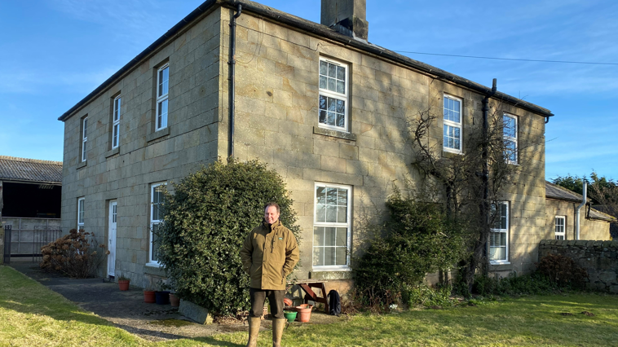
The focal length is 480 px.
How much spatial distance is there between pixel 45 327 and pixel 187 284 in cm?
212

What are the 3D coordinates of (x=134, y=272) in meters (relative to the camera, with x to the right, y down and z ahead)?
(-4.23, 2.41, 11.66)

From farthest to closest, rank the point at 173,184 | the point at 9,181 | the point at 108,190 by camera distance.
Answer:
the point at 9,181, the point at 108,190, the point at 173,184

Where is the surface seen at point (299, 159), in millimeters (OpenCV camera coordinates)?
(-189, -288, 9695)

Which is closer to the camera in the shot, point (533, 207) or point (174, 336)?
point (174, 336)

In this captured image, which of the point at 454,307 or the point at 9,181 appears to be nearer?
the point at 454,307

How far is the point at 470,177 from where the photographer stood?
12344mm

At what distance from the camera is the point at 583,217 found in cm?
2023

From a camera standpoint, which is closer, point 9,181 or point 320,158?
point 320,158

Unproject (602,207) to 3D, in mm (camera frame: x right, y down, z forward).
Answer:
(17581, 2030, 28797)

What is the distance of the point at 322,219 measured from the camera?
10.1 metres

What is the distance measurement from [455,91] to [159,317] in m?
9.34

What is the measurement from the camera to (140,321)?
7.89m

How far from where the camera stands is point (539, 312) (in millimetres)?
10156

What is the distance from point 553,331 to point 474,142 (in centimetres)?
611

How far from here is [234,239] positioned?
25.4 feet

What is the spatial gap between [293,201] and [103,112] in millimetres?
8488

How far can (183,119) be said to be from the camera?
389 inches

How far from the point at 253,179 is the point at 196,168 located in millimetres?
1663

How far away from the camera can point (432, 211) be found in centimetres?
1101

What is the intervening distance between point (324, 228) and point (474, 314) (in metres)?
3.47

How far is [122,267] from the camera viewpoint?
1240 cm

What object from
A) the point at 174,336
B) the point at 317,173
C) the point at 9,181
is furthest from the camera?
the point at 9,181
